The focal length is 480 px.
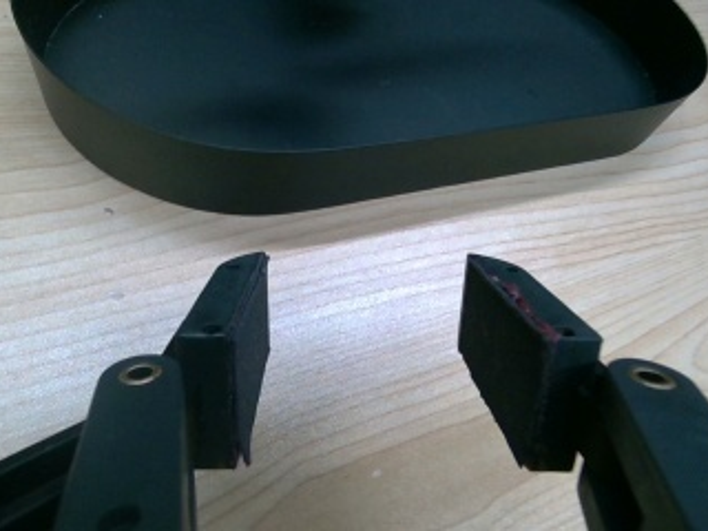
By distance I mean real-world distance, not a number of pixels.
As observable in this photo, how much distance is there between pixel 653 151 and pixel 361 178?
15.9 centimetres

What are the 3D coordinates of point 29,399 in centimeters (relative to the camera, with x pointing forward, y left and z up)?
(11.1, 7.9, -3.3)

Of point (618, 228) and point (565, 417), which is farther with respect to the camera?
point (618, 228)

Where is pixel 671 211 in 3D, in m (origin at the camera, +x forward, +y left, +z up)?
(0.211, -0.134, 0.023)

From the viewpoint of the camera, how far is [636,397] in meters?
0.065

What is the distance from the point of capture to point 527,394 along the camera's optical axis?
7.8 cm

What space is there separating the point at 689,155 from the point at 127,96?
252mm

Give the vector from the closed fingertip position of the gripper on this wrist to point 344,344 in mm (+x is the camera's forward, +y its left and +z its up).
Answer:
(28, 5, -16)

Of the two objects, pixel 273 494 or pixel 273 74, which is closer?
pixel 273 494

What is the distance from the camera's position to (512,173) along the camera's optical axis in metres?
0.197

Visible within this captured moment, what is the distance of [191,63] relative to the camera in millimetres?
186

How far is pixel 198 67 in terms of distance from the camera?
0.186 meters

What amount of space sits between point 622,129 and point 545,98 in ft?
0.143

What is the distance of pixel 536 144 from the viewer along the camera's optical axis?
0.605ft

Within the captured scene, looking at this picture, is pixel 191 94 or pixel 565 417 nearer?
pixel 565 417

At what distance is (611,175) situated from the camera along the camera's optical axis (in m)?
0.215

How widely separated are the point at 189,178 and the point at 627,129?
176 mm

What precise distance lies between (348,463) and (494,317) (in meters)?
0.060

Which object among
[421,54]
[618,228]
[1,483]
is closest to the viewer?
[1,483]

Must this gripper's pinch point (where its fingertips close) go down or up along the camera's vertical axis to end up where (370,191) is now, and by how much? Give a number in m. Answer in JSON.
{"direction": "up", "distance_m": 0.032}

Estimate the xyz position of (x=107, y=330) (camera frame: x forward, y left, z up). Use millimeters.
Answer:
(125, 67, -18)

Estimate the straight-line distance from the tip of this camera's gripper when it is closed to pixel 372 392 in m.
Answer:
0.037

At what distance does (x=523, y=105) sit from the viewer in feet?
0.739

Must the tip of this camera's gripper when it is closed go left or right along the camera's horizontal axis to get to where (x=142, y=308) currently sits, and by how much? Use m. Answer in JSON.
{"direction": "left", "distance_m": 0.062}

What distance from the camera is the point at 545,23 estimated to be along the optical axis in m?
0.274

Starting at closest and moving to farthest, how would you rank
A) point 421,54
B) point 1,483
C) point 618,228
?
point 1,483 → point 618,228 → point 421,54

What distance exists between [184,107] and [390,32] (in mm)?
112
